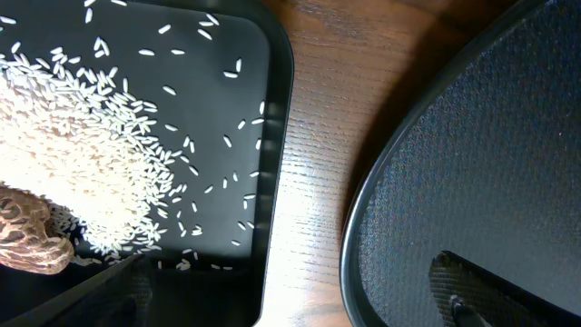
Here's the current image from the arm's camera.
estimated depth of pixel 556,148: 17.3 centimetres.
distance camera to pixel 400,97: 15.8 centimetres.
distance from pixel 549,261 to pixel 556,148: 9.9 centimetres.
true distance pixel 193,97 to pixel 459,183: 16.4 centimetres.
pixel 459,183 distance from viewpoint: 18.2 centimetres.
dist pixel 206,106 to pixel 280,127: 4.0 centimetres.
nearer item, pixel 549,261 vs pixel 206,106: Pixel 206,106.
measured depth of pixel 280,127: 14.9 centimetres.
